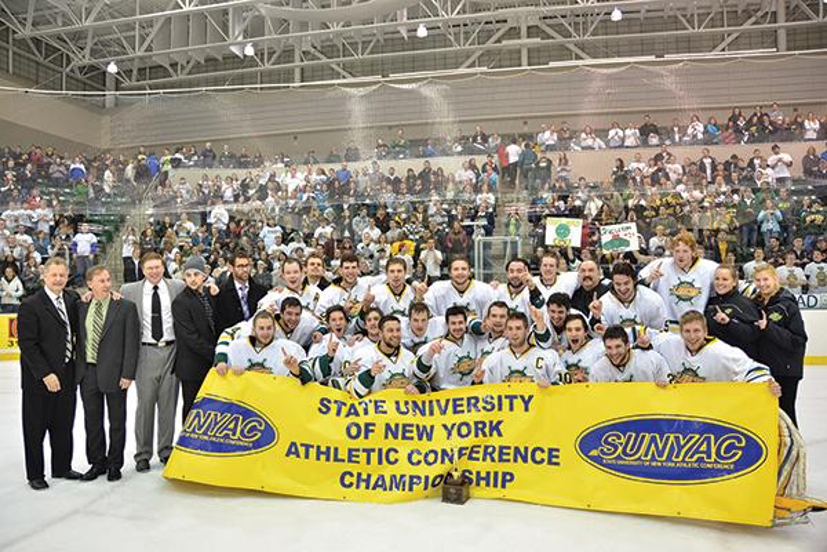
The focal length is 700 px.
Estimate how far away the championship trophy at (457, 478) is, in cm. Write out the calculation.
Edges: (457, 451), (457, 504)
Physical size ≈ 29.3 cm
Size in pixels = 504 - 451 = 53 px
Distance = focal length * physical size / size in pixels = 700 * 29.3 / 53 = 387.0 cm
